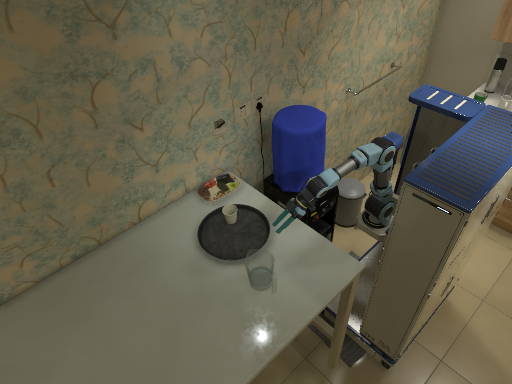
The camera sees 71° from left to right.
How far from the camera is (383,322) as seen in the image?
6.551 ft

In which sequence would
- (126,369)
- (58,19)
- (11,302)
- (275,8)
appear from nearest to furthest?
(58,19)
(126,369)
(11,302)
(275,8)

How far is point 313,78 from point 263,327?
1.538 meters

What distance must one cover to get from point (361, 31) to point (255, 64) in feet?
3.087

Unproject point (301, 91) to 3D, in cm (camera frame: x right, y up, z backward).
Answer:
(28.2, 62.2, -223.1)

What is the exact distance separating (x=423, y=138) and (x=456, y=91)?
60.48 inches

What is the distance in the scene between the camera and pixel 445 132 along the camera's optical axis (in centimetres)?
196.6

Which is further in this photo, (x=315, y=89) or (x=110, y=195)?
(x=315, y=89)

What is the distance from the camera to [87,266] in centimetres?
164.9

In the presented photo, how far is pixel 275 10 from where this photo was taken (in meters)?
1.778

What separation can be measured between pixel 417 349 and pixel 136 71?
2326 mm

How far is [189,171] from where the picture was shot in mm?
1905

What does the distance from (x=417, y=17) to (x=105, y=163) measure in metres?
2.565

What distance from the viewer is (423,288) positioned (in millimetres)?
1619

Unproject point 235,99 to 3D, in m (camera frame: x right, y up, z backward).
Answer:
(-0.107, 0.483, -1.882)

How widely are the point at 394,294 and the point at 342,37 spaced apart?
1552mm

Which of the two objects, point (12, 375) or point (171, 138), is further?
point (171, 138)

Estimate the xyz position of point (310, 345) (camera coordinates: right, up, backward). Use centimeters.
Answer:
(36.3, -102.2, -240.0)

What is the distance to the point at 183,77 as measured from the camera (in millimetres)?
1602

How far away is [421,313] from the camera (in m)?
1.784

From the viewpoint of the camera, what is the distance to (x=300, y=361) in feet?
7.637

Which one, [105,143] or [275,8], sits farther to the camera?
[275,8]

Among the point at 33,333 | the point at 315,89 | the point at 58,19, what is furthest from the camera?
the point at 315,89
